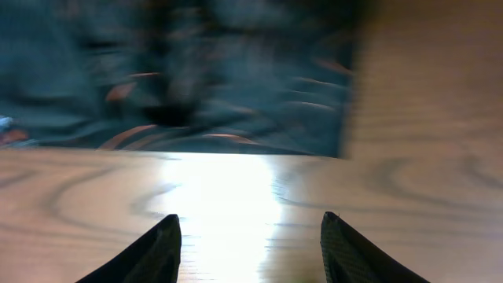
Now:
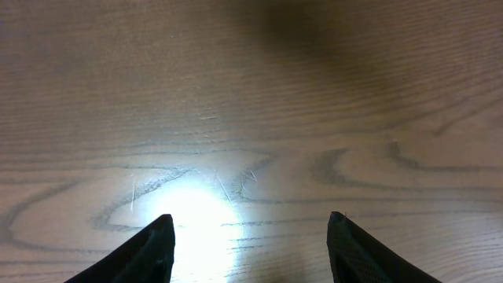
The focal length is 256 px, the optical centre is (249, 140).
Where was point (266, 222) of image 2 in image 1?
[306, 225]
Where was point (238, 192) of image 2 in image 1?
[280, 193]
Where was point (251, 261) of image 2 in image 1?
[285, 260]
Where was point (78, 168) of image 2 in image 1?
[116, 155]
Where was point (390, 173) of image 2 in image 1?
[457, 188]
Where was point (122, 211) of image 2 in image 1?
[159, 200]
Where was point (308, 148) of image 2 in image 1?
[364, 154]
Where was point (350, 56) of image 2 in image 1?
[436, 48]
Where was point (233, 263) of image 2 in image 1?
[267, 261]
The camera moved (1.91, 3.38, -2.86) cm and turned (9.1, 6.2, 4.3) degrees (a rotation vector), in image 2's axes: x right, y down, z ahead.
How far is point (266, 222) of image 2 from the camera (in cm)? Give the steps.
In image 1: (306, 225)
Lens distortion: small
Corrected for the turn = (306, 225) rotated by (-9.1, -6.2, -4.3) degrees = (288, 267)
Disparity in y = 267 − 222 = 45 px
Pixels from centre = 267 − 140 = 127 px
Depth = (focal length × move down − pixels from centre × move ahead) / disparity = (256 × 3.38 − 127 × (-2.86)) / 45 = (865.28 − (-363.22)) / 45 = 1228.5 / 45 = 27.3 cm
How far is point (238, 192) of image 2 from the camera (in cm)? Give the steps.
In image 1: (280, 193)
Lens distortion: small
Corrected for the turn = (280, 193) rotated by (-9.1, -6.2, -4.3) degrees = (258, 235)
Disparity in y = 235 − 192 = 43 px
Pixels from centre = 235 − 140 = 95 px
Depth = (focal length × move down − pixels from centre × move ahead) / disparity = (256 × 3.38 − 95 × (-2.86)) / 43 = (865.28 − (-271.7)) / 43 = 1136.98 / 43 = 26.4 cm
